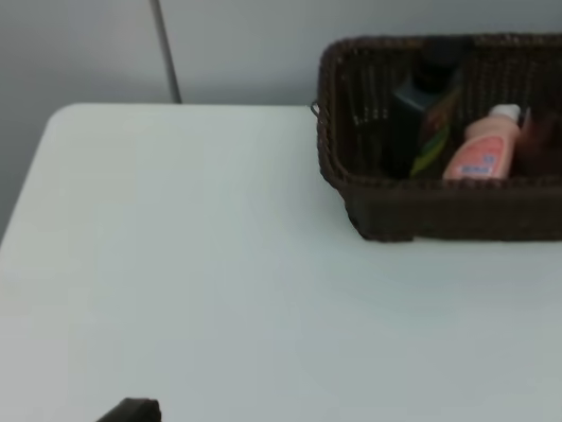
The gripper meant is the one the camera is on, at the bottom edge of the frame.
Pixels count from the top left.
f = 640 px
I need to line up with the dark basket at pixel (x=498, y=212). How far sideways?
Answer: 0.120 metres to the right.
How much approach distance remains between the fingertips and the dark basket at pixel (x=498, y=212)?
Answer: 0.378 metres.
